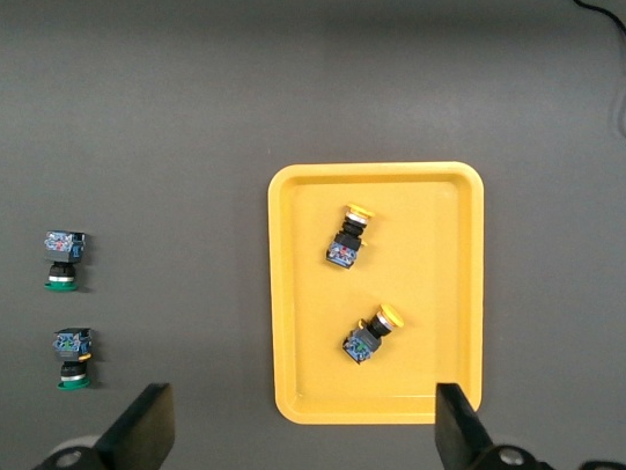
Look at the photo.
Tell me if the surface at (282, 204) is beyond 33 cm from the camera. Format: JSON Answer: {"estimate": true}
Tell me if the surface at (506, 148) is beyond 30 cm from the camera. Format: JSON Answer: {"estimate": true}
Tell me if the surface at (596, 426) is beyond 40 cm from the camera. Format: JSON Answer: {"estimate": true}
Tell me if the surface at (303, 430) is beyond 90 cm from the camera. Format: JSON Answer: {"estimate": false}
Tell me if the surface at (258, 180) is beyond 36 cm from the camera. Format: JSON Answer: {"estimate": true}
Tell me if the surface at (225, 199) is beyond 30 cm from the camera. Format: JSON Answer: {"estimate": true}
